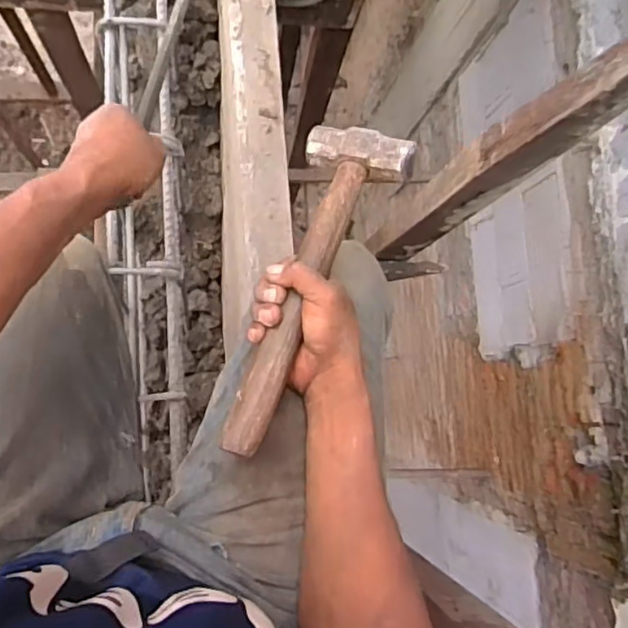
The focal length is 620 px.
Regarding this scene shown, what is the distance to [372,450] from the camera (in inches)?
19.11

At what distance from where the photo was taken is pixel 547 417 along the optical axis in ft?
5.779

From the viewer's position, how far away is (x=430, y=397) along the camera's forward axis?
2.752 metres

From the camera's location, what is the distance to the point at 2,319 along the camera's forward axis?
38.1 cm

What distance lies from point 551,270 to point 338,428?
139.9cm

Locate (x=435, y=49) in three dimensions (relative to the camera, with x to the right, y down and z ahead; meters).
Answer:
(0.501, -1.090, 2.537)

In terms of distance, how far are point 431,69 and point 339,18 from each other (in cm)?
149.6

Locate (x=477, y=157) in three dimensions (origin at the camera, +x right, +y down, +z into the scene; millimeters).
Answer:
(178, -170, 670)

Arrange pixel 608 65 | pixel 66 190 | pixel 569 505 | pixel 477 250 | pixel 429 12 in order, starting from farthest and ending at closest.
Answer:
pixel 429 12, pixel 477 250, pixel 569 505, pixel 608 65, pixel 66 190

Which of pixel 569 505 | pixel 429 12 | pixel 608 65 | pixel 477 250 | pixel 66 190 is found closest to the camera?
pixel 66 190

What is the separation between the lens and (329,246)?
53.0 centimetres

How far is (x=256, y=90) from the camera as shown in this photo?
0.665 metres

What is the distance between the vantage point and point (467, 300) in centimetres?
233.9

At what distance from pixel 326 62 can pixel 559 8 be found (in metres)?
0.702

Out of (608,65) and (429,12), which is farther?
(429,12)

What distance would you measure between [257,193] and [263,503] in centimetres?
32.1

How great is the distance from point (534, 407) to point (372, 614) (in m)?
1.530

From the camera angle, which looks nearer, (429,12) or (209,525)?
(209,525)

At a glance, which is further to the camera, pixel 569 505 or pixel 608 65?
pixel 569 505

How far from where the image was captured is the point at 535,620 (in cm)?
184.6

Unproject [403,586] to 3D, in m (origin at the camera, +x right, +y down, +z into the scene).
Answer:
(0.065, 0.200, 0.452)

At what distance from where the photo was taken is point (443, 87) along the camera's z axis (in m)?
2.444

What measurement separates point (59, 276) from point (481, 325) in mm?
1801
